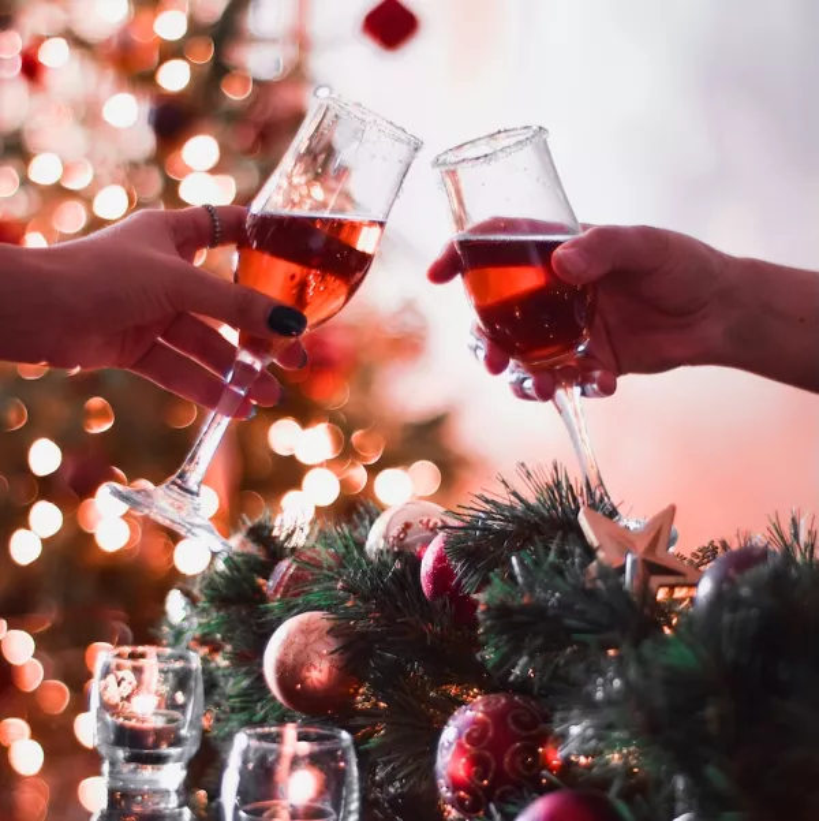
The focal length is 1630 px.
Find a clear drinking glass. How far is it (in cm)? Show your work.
Pixel: (296, 267)
Opposite edges: (165, 525), (370, 111)
Size in the image = sqrt((370 - 165)**2 + (525 - 111)**2) = 462 px
True size ~ 23.3 cm
Distance = focal length * true size / size in the image = 1630 * 23.3 / 462 = 82.2 cm
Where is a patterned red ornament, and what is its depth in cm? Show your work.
Pixel: (494, 753)
Opposite edges: (441, 795), (543, 712)
Size in the image = sqrt((543 - 441)**2 + (795 - 712)**2) = 132 px
True size ~ 5.1 cm
Distance = focal length * true size / size in the image = 1630 * 5.1 / 132 = 63.0 cm
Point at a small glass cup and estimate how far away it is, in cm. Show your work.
Pixel: (146, 724)
Opposite edges: (144, 812), (149, 646)
Size in the image = sqrt((149 - 144)**2 + (812 - 646)**2) = 166 px
True size ~ 7.6 cm
Distance = focal length * true size / size in the image = 1630 * 7.6 / 166 = 74.6 cm
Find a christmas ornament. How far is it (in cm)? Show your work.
Pixel: (639, 551)
Opposite edges: (578, 517), (695, 583)
Size in the image = sqrt((695 - 578)**2 + (583 - 517)**2) = 134 px
True size ~ 5.2 cm
Distance = focal length * true size / size in the image = 1630 * 5.2 / 134 = 63.3 cm
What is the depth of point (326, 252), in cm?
82.2
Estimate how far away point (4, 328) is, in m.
0.842
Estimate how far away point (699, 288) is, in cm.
98.6
